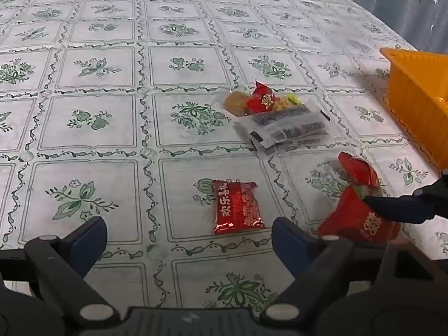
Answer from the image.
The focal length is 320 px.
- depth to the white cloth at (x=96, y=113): 28.6 cm.
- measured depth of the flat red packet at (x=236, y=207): 21.1 cm.
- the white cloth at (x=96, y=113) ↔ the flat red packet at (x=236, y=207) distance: 15.7 cm.
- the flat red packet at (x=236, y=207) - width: 3.0 cm.
